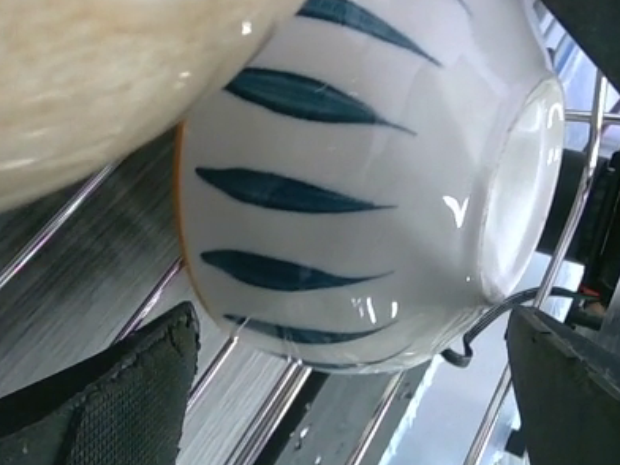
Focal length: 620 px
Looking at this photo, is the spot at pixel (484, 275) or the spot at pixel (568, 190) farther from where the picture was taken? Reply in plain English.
The spot at pixel (568, 190) is deeper.
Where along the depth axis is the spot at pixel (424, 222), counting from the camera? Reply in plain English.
Approximately 112 mm.
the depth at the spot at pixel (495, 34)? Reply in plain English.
Around 115 mm.
